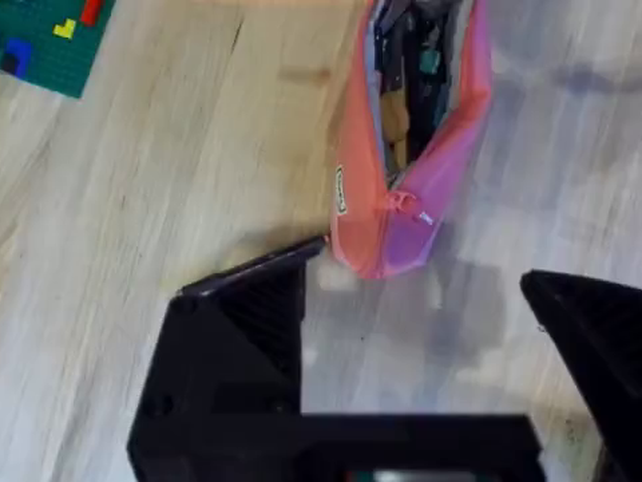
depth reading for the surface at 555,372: 0.394 m
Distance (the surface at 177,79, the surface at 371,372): 0.303 m
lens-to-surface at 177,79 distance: 0.428 m
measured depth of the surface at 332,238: 0.405 m
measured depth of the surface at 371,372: 0.401 m
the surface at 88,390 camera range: 0.412 m
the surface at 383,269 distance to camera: 0.370 m
